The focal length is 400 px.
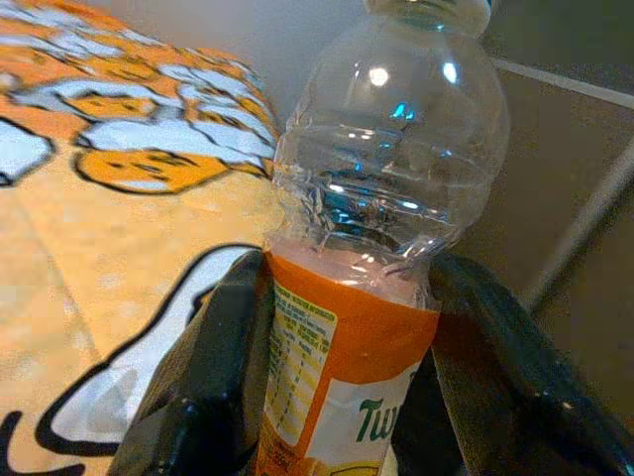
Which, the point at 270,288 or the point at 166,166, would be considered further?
the point at 166,166

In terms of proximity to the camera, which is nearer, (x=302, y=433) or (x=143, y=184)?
(x=302, y=433)

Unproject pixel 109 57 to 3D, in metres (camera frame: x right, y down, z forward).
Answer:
(-0.369, -0.320, 0.720)

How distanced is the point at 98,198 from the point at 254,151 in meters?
0.240

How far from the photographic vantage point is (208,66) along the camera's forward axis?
861 mm

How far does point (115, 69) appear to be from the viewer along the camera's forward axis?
25.72 inches

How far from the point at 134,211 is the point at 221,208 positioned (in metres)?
0.073

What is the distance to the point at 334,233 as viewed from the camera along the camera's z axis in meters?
0.091

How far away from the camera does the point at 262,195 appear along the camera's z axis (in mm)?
409

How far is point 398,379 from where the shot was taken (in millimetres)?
87

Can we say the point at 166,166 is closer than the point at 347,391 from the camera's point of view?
No

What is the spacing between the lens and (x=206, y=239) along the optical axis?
1.004 feet

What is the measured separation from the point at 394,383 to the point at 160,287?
20.0 cm

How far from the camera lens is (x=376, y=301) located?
78mm

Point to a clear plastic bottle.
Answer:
[388,189]

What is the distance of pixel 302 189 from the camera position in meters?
0.096

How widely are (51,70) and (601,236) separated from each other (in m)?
1.017

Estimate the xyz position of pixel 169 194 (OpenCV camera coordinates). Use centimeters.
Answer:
(-12.5, -3.5, 34.6)
